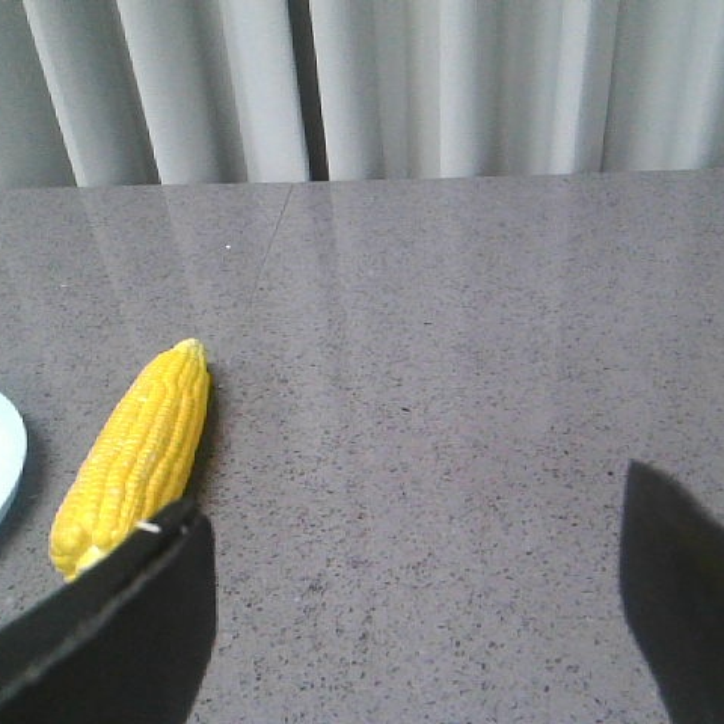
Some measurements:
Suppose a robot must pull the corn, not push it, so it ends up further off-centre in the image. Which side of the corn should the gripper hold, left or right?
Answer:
Left
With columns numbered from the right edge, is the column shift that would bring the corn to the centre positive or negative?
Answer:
Negative
